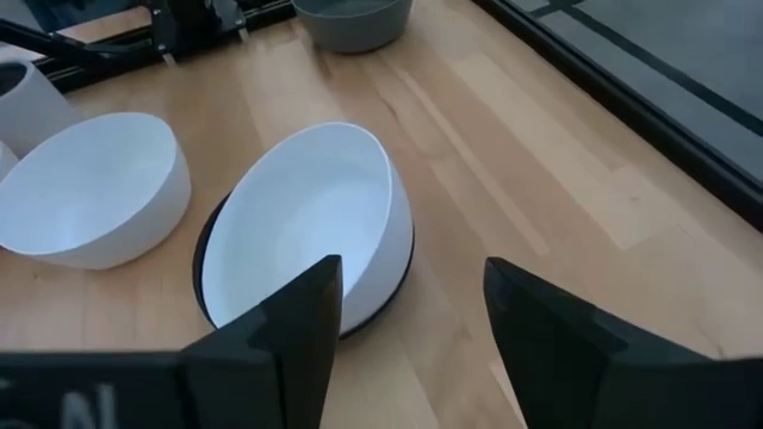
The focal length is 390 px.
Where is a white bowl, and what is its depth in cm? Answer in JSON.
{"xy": [97, 190], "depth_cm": 39.4}
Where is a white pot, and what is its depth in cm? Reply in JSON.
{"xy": [38, 112], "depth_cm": 44.2}
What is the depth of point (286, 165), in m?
0.304
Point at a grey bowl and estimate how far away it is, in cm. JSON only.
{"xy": [351, 25], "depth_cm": 45.0}
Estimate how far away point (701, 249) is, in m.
0.293
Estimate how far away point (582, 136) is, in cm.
37.2
